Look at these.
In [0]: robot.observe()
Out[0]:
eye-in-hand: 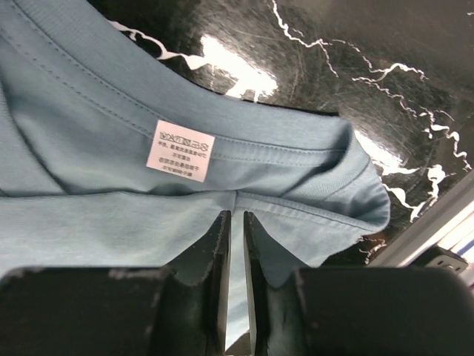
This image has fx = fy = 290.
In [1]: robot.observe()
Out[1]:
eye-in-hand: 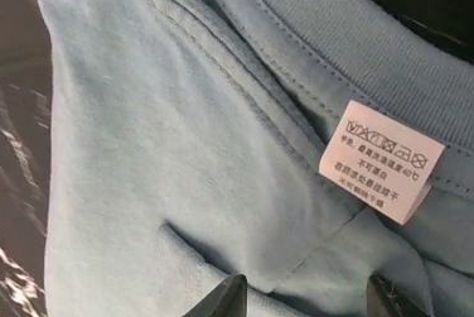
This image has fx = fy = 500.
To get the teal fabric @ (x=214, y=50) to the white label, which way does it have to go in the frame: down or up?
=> down
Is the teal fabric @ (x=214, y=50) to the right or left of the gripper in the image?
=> left
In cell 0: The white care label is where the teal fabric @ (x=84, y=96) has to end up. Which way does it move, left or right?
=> right
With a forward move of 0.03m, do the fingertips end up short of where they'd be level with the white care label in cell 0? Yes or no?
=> no
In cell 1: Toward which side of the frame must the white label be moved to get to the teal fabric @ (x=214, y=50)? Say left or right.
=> left
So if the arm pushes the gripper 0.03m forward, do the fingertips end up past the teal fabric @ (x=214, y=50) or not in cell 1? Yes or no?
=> no
